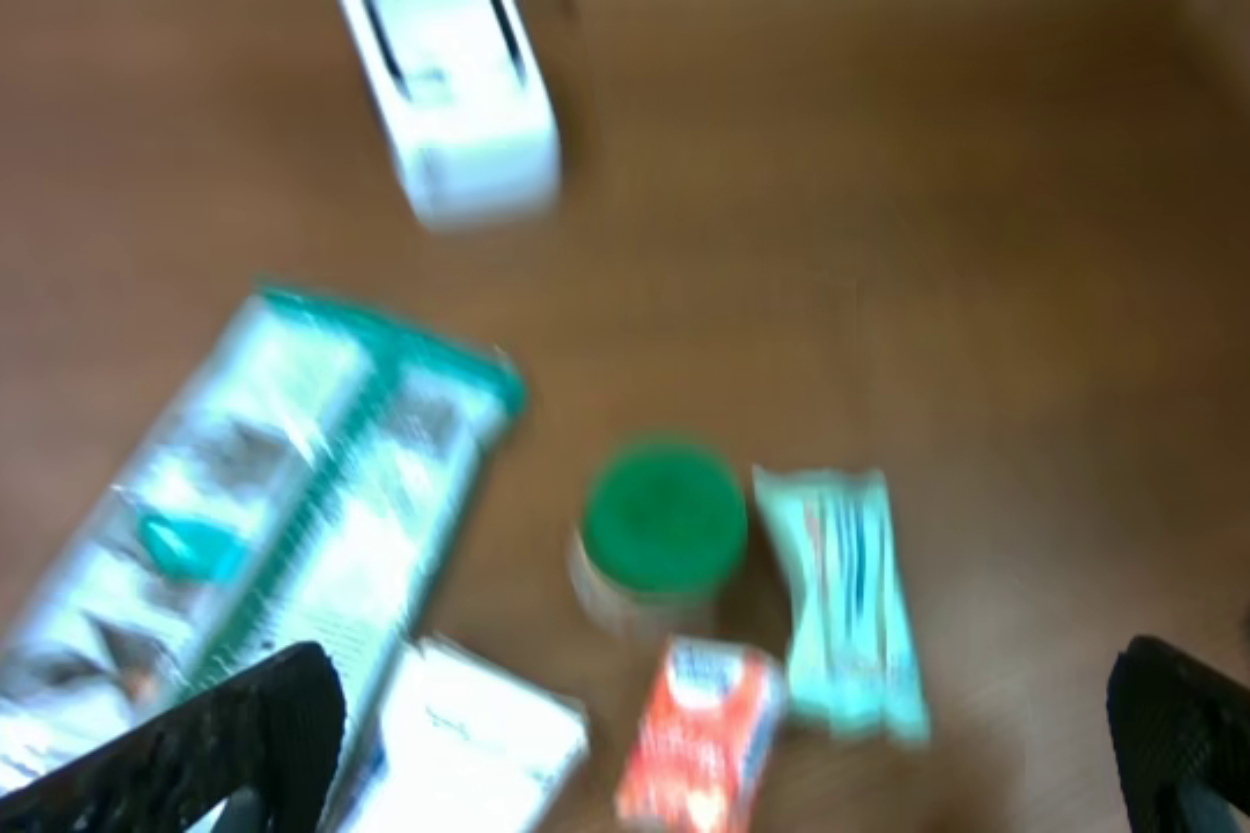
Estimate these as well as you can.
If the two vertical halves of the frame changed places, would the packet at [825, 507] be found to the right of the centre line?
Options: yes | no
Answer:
no
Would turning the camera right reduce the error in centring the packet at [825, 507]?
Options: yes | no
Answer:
yes
